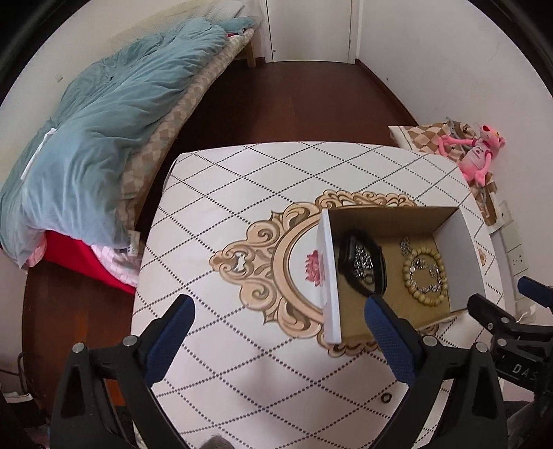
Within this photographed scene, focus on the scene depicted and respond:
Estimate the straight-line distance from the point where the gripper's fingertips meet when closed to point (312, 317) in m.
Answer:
0.108

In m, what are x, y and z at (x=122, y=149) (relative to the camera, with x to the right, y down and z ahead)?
(-0.300, -0.164, 0.303)

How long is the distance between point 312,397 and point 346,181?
0.938 feet

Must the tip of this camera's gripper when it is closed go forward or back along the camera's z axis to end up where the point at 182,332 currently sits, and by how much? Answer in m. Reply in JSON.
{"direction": "back", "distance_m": 0.041}

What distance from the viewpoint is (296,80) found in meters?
1.381

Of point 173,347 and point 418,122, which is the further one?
point 418,122

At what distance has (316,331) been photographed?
0.209m

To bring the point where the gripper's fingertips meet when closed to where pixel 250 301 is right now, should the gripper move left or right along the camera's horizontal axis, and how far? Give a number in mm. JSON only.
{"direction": "left", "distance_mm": 31}

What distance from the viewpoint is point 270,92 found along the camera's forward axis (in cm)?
129.3

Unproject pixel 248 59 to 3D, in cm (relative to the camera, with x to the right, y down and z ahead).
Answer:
(-29.5, -172.0, 153.7)

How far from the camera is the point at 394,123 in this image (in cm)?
107.0

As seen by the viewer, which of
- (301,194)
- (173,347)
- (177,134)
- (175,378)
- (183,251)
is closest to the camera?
(173,347)

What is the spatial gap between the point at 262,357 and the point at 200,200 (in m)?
0.230

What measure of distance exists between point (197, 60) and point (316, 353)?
0.874m

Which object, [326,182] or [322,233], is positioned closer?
[322,233]

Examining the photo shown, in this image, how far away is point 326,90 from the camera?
4.195 ft

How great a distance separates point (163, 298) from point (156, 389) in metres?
0.125

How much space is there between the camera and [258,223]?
27.3 cm

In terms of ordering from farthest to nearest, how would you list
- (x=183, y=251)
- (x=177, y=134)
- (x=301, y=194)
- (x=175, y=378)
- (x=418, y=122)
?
(x=418, y=122), (x=177, y=134), (x=301, y=194), (x=183, y=251), (x=175, y=378)

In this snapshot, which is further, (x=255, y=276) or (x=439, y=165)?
(x=439, y=165)

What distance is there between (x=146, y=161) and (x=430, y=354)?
0.538m

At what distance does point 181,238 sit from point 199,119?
125.1 centimetres

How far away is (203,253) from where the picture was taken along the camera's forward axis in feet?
0.850

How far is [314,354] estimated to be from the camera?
7.77 inches

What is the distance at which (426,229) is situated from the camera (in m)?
0.229

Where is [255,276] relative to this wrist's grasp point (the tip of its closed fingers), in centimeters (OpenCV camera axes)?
(-2.6, 1.3, 11.1)

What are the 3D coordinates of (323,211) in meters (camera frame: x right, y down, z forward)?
(0.041, -0.021, 0.192)
